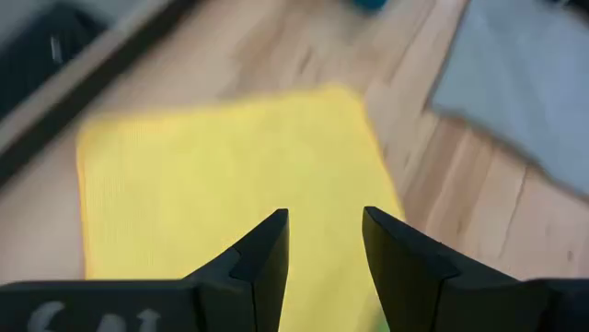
From the hand's current position, the yellow towel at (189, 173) is to the left.
Depth-wise, along the approach, the yellow towel lies in front of the fingers by 17.7 centimetres.
